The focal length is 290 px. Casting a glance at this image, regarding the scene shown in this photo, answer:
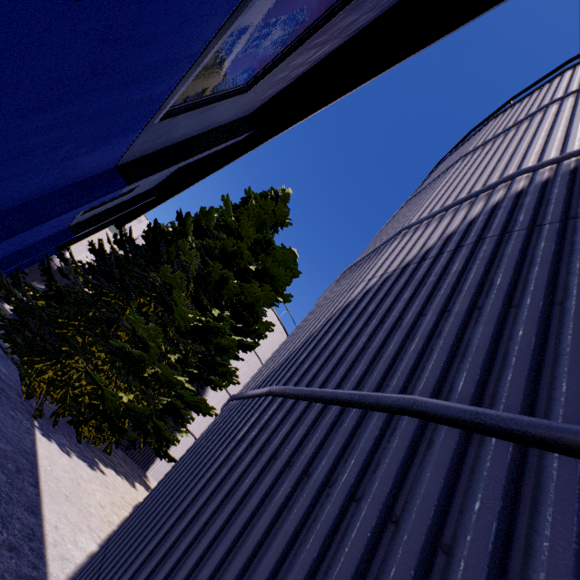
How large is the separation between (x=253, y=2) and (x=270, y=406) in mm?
4168

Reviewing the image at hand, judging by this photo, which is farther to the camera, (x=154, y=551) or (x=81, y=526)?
(x=81, y=526)

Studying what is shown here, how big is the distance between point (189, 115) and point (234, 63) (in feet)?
5.43

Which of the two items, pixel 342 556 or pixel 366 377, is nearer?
pixel 342 556

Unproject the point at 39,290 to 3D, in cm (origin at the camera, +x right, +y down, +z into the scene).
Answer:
(-1046, 1, 1210)

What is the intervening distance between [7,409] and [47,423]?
2.03m

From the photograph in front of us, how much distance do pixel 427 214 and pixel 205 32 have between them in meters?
3.48

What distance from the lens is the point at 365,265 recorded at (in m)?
4.44

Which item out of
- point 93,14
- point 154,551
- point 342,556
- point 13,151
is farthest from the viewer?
point 13,151

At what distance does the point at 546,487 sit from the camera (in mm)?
948

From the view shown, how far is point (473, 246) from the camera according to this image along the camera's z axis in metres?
2.48

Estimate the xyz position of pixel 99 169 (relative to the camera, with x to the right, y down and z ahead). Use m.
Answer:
(-4.38, -2.76, 6.65)

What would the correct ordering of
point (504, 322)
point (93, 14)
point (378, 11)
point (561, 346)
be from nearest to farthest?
point (561, 346)
point (504, 322)
point (93, 14)
point (378, 11)

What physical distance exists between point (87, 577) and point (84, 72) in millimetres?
4550

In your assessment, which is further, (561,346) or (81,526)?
(81,526)

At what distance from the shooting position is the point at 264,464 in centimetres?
188

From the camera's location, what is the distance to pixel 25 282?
1129 centimetres

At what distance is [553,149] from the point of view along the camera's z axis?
3224mm

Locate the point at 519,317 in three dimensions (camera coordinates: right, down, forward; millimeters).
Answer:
(1242, 149, 1574)

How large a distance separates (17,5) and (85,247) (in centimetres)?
3384

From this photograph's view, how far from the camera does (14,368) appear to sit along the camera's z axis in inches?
418

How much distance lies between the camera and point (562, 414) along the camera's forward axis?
3.59 ft

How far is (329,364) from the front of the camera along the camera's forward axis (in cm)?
242
